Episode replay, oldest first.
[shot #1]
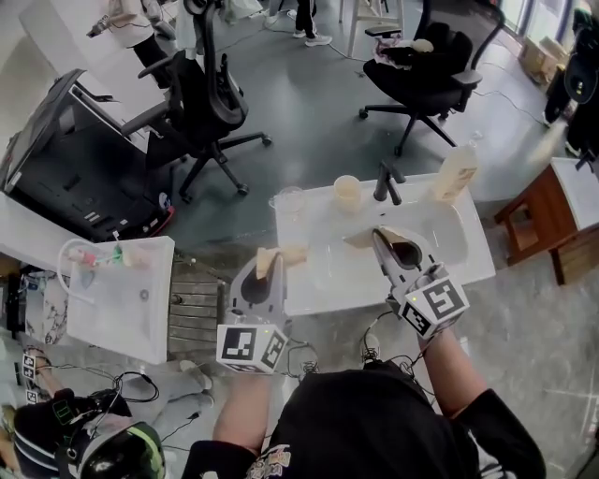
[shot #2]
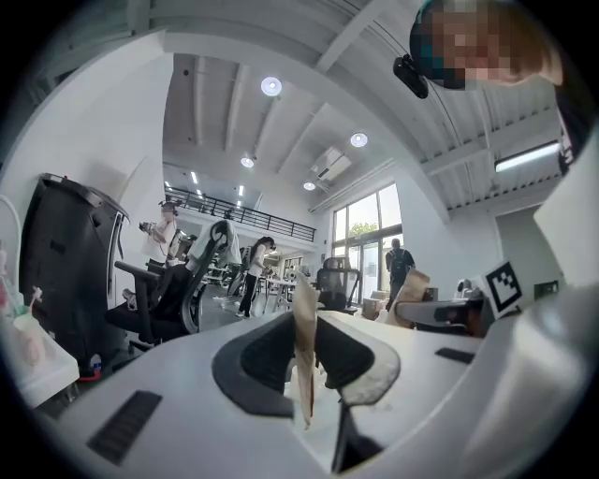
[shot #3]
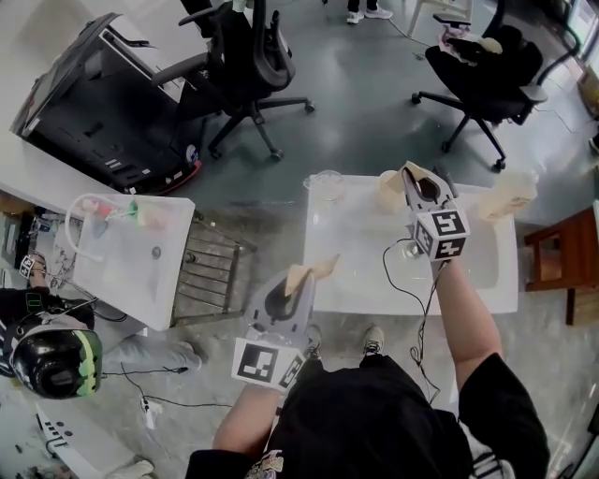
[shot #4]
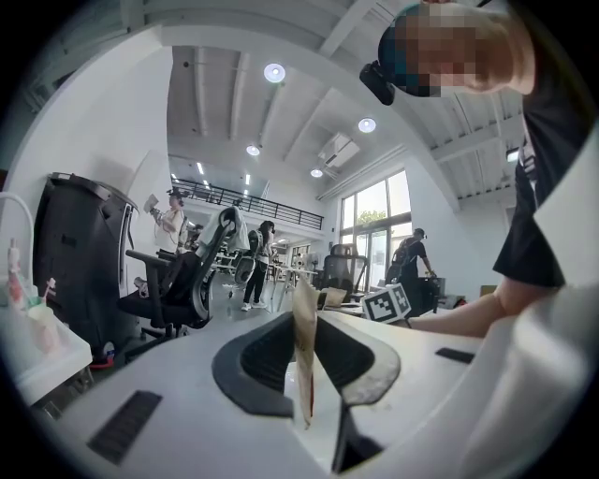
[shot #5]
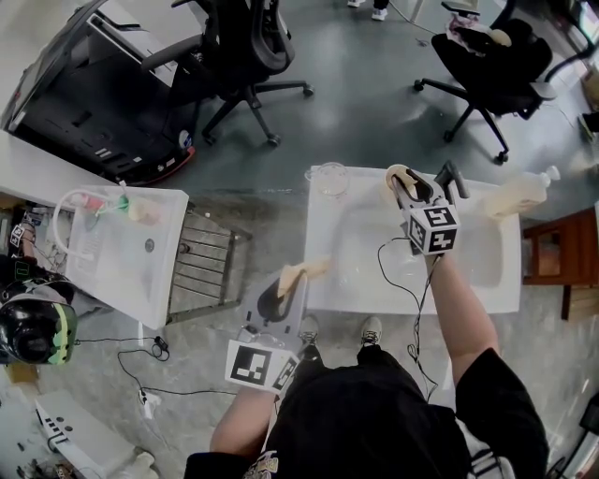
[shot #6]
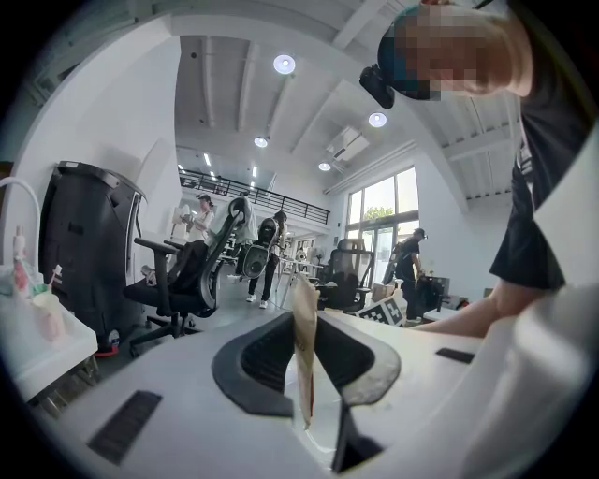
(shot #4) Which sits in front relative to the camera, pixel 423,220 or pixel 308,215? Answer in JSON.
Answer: {"answer": "pixel 423,220"}
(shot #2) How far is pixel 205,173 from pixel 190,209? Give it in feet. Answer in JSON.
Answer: {"answer_ft": 6.3}
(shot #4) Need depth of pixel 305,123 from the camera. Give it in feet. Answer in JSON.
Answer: {"answer_ft": 14.1}
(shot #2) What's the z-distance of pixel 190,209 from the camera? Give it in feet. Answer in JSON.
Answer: {"answer_ft": 15.5}
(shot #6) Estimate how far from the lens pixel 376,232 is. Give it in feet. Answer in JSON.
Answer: {"answer_ft": 15.5}
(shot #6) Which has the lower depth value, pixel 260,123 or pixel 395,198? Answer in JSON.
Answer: {"answer": "pixel 395,198"}
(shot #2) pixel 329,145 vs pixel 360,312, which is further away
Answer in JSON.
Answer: {"answer": "pixel 329,145"}
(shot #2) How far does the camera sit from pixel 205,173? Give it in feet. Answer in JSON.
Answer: {"answer_ft": 17.4}
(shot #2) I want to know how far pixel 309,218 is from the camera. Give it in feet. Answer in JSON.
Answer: {"answer_ft": 23.2}
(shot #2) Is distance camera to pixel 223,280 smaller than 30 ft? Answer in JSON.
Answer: {"answer": true}
